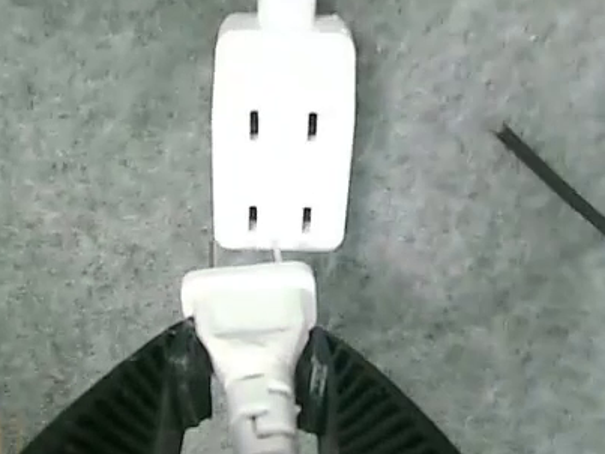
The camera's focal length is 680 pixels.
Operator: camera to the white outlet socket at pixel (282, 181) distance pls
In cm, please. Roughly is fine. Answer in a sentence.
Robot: The estimated depth of the white outlet socket at pixel (282, 181) from the camera is 14 centimetres.
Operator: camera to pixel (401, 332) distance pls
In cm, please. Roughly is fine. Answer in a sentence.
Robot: The estimated depth of pixel (401, 332) from the camera is 19 centimetres.
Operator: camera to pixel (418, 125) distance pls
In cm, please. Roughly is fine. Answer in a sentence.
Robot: The estimated depth of pixel (418, 125) from the camera is 16 centimetres.
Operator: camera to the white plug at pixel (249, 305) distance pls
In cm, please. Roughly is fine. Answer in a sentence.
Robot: The estimated depth of the white plug at pixel (249, 305) from the camera is 12 centimetres.
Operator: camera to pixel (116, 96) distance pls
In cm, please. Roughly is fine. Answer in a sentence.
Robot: The estimated depth of pixel (116, 96) from the camera is 16 centimetres.
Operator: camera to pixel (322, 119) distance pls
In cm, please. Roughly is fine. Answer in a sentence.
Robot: The estimated depth of pixel (322, 119) from the camera is 14 centimetres.
